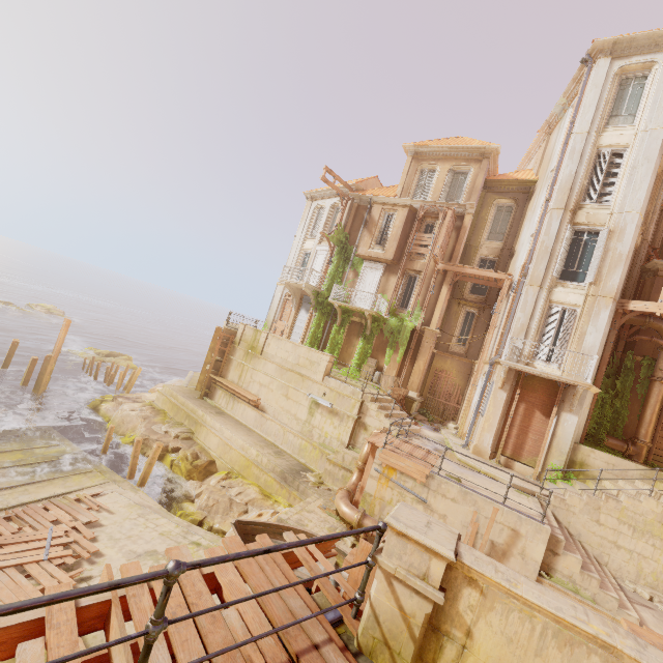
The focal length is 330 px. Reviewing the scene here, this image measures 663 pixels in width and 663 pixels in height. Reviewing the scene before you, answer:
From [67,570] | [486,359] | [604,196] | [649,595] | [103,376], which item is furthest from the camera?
[103,376]

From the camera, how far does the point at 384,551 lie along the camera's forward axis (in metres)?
3.03

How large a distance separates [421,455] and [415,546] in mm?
10503

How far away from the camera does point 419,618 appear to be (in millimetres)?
2824

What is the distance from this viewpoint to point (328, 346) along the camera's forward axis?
23781 millimetres

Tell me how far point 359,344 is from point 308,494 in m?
10.8

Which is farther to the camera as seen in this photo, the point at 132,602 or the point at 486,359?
the point at 486,359

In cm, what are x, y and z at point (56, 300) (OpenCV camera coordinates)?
(-5875, -653, 7081)

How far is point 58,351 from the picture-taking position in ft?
74.6

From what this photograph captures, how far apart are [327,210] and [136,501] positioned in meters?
22.9

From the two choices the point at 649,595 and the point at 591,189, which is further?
the point at 591,189

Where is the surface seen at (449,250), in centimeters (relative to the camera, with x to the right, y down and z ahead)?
(770, -533, 2172)

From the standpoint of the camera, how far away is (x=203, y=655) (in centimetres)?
240

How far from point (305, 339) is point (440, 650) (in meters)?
22.4

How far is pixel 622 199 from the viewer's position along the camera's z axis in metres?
14.6

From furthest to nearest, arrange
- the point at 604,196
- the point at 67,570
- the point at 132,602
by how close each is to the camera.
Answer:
the point at 604,196 > the point at 67,570 > the point at 132,602

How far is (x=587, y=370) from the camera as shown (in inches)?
548

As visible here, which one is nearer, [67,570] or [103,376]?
[67,570]

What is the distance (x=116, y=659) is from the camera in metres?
2.34

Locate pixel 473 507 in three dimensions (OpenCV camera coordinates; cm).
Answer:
(442, 545, 1029)

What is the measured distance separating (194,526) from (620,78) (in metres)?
27.4

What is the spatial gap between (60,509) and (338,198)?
24.7 meters

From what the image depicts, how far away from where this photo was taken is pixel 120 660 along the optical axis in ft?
7.53
